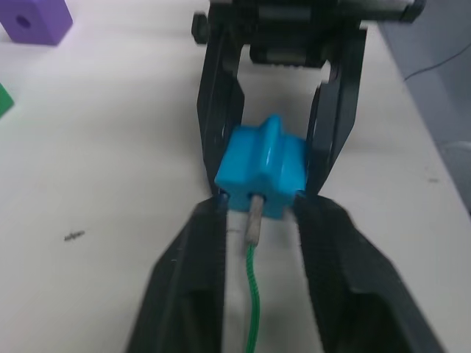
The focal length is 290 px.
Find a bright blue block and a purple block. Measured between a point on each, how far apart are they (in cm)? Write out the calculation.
Bright blue block: pixel (262, 163), depth ~ 9.7 cm
Purple block: pixel (30, 21), depth ~ 17.2 cm
Gap across the image ~ 15.9 cm
Depth gap = 17.2 - 9.7 = 7.5 cm
Straight-line distance = sqrt(gap across the image**2 + depth gap**2) = sqrt(15.9**2 + 7.5**2) = 17.6 cm
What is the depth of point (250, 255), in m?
0.099
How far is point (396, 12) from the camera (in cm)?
10.0
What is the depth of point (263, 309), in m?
0.094
